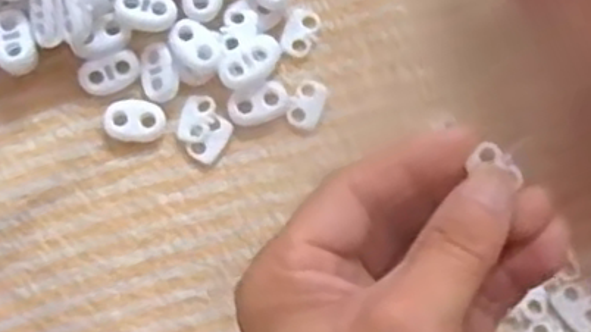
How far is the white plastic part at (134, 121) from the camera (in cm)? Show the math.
Edge pixels: (102, 121), (167, 121)
Physical span ~ 2.4 cm
Span in the image = 167 - 102 = 65 px
Focal length ~ 940 px
Distance from the camera = focal length * physical span / span in the image = 940 * 2.4 / 65 = 34.7 cm
